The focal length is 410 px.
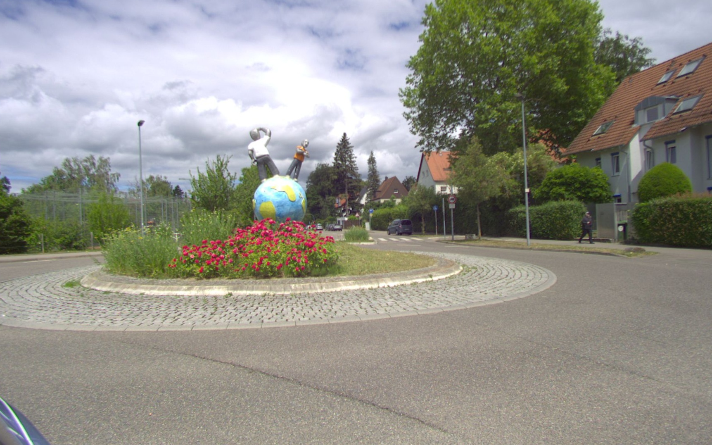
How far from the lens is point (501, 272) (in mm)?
11512

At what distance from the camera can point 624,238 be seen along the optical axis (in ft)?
76.1

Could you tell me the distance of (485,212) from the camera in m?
34.2

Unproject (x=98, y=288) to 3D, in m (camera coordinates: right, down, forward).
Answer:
(-5.95, 1.49, 9.38)

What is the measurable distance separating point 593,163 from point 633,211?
34.1 feet

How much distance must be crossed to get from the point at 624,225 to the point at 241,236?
21.5 metres

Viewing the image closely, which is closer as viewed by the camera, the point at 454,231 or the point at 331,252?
the point at 331,252

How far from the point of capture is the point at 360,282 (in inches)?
352

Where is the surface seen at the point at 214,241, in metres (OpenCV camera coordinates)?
(-4.00, 0.52, 11.50)

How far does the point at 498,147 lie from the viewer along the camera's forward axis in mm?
39035

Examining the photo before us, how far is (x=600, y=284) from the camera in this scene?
8979 mm

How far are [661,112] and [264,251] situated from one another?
87.3 feet

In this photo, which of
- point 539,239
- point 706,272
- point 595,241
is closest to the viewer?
point 706,272

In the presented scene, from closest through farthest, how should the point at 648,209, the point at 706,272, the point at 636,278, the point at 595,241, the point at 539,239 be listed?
the point at 636,278 < the point at 706,272 < the point at 648,209 < the point at 595,241 < the point at 539,239

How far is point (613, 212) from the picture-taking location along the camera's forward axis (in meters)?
23.0

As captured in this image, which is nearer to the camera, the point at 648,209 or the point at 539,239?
the point at 648,209

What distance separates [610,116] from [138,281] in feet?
107

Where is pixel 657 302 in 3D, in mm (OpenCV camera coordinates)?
(5104, 1310, 7142)

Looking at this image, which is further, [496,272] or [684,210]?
[684,210]

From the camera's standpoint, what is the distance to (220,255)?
379 inches

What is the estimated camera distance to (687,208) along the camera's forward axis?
18.3 metres

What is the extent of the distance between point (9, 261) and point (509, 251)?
24.2 metres

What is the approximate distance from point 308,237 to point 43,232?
20492 millimetres
